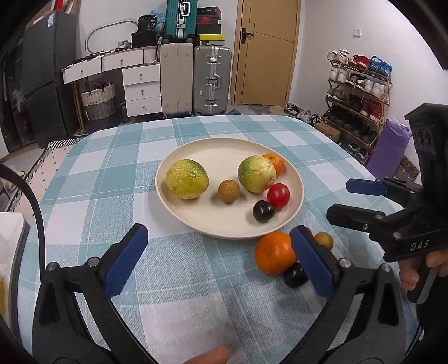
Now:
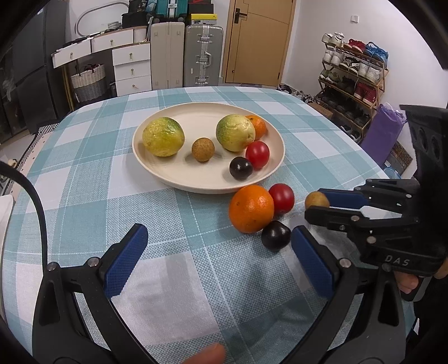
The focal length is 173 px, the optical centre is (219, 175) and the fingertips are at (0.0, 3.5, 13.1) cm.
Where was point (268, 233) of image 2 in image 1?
[289, 274]
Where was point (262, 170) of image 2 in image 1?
[283, 211]
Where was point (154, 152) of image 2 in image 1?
[179, 195]
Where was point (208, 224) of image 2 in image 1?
[235, 267]
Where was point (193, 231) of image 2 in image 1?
[221, 273]
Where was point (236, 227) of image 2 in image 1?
[262, 270]
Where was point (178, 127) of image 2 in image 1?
[202, 172]
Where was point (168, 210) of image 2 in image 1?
[197, 254]
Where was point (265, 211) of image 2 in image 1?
[289, 257]
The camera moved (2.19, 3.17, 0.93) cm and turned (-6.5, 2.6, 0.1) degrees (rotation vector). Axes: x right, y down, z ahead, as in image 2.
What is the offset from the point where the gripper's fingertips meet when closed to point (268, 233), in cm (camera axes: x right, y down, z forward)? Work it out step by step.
Same point in image 1: (289, 274)
Lens distortion: too large to triangulate
Depth ~ 15.4 cm
Right of the camera ~ 4.7 cm
Down from the camera ~ 5.6 cm
Offset = (right, down, depth) - fingertips = (4.7, 5.6, 15.4) - (0.0, 3.5, 13.1) = (4.7, 2.1, 2.3) cm
Between the fingers? no
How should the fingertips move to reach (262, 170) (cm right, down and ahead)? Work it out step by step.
Same point in image 1: (283, 211)
Lens distortion: too large to triangulate
Depth ~ 23.1 cm
Right of the camera ~ 5.9 cm
Down from the camera ~ -0.6 cm
Offset = (right, down, depth) - fingertips = (5.9, -0.6, 23.1) - (0.0, 3.5, 13.1) = (5.9, -4.1, 10.0) cm
Between the fingers? no
